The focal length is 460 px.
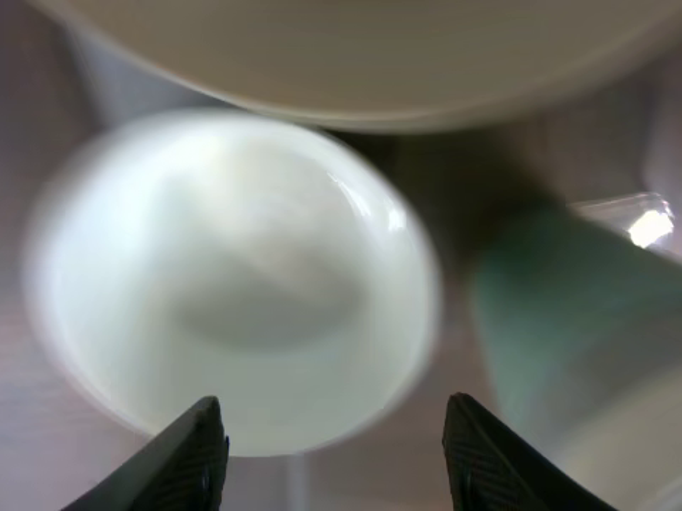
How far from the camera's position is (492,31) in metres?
0.162

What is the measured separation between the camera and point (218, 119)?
172mm

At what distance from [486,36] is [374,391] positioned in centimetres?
16.8

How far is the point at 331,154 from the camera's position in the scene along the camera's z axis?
17.8cm

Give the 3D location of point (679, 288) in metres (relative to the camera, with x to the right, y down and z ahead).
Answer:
(0.078, 0.008, 0.106)

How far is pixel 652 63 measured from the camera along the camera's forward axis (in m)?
0.169

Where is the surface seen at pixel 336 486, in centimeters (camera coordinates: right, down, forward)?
(-0.3, 13.6, 27.0)

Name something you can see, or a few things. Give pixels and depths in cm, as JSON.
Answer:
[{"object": "mint cup", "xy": [594, 341], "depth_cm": 10.4}, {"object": "cream plate", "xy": [381, 50], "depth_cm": 16.4}, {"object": "pale bowl", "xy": [233, 277], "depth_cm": 20.4}]

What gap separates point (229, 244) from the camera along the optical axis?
19.6 centimetres

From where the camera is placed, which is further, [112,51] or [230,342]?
[230,342]

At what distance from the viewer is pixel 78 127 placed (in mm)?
172

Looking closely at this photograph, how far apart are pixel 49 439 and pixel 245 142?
200mm

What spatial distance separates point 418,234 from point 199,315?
0.347 feet

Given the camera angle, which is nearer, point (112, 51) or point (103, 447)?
point (112, 51)

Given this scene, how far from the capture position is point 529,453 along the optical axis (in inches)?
2.65

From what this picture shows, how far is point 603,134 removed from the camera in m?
0.180

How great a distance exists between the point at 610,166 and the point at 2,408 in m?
0.310

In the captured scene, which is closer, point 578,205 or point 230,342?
point 578,205
